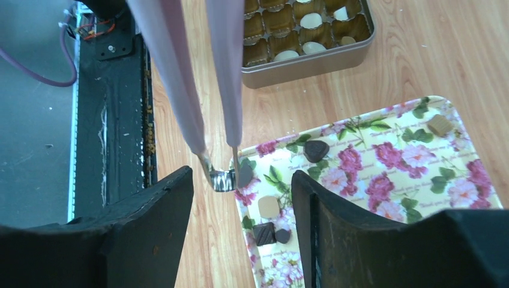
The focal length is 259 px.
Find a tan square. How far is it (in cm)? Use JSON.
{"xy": [440, 124], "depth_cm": 31.3}
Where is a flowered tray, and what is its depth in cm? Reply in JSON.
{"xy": [384, 156], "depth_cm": 33.1}
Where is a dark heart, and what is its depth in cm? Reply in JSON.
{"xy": [315, 151], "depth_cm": 34.2}
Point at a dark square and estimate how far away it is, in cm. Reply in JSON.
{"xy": [264, 233], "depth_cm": 32.4}
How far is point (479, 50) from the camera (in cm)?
34.0
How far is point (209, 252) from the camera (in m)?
0.350
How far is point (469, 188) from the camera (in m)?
0.307
